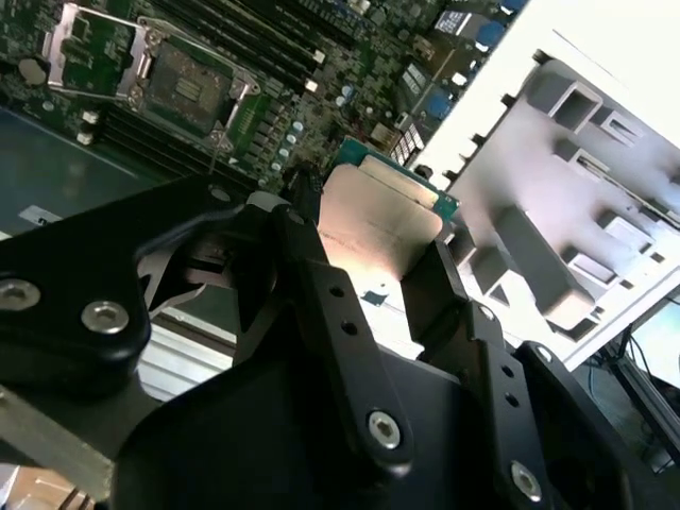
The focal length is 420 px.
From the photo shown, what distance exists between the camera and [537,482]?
0.070 metres

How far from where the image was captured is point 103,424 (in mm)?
61

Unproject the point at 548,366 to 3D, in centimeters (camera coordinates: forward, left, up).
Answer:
(11.0, -5.5, -3.0)

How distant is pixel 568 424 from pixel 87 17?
39.7 cm

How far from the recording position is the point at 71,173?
0.331 metres

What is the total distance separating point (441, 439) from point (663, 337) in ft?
5.632

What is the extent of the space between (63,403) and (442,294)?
0.104 m

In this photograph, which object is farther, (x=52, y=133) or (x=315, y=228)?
(x=52, y=133)

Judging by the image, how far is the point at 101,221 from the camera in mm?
82

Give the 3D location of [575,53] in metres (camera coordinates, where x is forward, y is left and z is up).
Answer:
(0.335, -0.191, 0.159)

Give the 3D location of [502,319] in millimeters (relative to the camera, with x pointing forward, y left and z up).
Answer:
(478, -186, -77)

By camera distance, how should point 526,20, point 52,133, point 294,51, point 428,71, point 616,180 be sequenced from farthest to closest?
point 616,180 → point 52,133 → point 294,51 → point 428,71 → point 526,20

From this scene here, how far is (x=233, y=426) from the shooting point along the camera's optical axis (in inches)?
2.47

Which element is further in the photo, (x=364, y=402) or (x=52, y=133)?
(x=52, y=133)

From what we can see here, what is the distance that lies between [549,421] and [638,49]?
1.176ft

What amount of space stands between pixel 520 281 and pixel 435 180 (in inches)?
10.78

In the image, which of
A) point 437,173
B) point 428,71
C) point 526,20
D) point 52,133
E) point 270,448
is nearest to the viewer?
point 270,448

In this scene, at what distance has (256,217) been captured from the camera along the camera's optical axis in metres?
0.115

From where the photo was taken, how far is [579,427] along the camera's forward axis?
9.6 centimetres

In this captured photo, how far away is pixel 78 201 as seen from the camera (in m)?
0.312

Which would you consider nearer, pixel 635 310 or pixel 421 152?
pixel 421 152

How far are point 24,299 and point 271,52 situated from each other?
30.9 cm

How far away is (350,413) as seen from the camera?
0.209 feet
